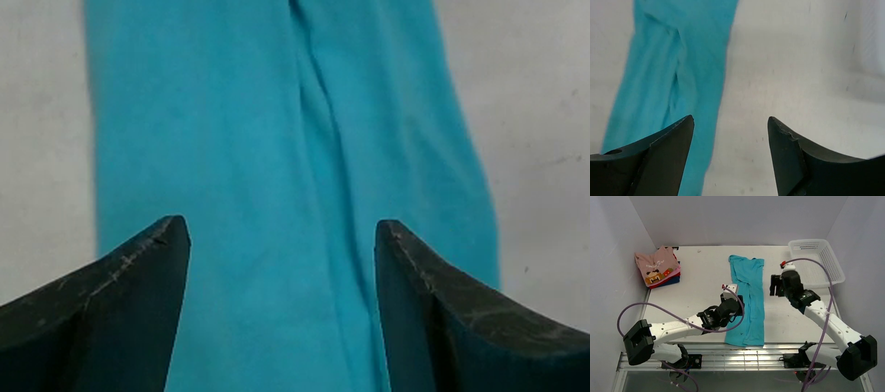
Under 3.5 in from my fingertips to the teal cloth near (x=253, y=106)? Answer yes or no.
No
